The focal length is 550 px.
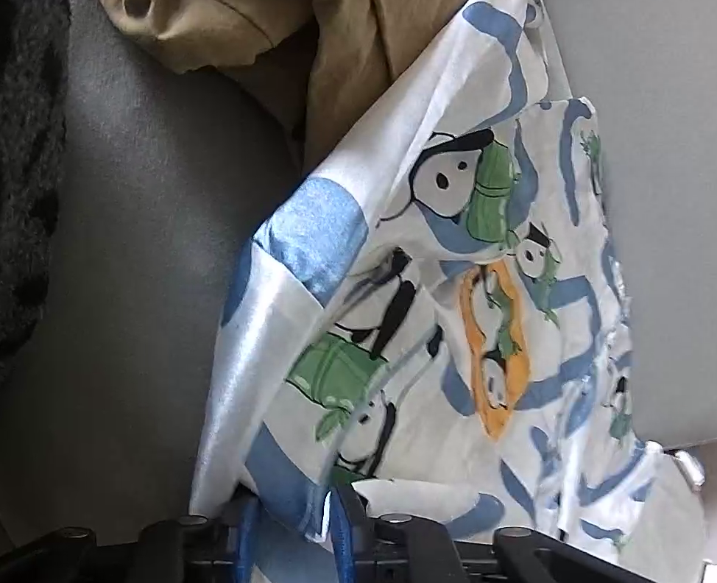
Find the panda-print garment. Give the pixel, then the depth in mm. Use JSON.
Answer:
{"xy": [446, 305], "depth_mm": 247}

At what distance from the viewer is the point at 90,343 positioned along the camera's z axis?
12.7 cm

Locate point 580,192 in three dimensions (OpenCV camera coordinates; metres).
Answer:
(0.205, -0.095, 0.474)

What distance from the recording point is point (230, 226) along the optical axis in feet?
0.517

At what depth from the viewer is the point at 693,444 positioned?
60.9 cm

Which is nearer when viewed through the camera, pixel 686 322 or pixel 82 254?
pixel 82 254

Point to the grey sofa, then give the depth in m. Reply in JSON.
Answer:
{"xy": [144, 261], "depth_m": 0.139}

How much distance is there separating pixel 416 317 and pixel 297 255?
93 millimetres

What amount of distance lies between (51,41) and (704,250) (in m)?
0.668

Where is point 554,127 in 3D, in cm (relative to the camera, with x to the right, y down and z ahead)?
(17.0, -14.5, 44.1)

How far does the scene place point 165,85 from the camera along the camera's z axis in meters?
0.142

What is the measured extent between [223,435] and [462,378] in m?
0.152

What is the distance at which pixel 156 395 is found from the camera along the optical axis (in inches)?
5.48

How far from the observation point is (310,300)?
13.0 cm

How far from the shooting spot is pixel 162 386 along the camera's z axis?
140 mm

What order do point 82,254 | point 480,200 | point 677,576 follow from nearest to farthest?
1. point 82,254
2. point 480,200
3. point 677,576

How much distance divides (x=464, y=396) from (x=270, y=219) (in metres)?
0.151

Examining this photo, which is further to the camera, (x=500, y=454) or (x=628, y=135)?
(x=628, y=135)

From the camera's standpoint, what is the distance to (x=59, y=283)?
121 mm
